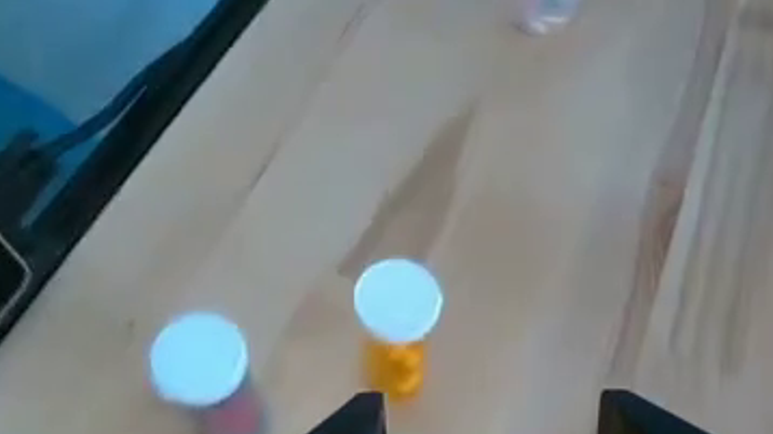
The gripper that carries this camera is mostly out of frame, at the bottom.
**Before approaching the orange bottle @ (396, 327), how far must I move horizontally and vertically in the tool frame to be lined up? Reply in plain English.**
Aligning the claw with the orange bottle @ (396, 327) in the tool frame takes 2.3 centimetres left and 2.5 centimetres down.

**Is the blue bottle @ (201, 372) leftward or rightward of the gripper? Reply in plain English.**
For alignment with the blue bottle @ (201, 372), the direction of travel is left.

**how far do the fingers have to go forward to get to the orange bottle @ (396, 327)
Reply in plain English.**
The forward distance from the fingertips along the tool axis to the orange bottle @ (396, 327) is 9.6 centimetres.

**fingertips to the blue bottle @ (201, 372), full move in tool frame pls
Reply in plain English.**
In the end effector's own frame, reaching the blue bottle @ (201, 372) takes a move of 7.7 centimetres left, 3.3 centimetres down and 8.1 centimetres forward.

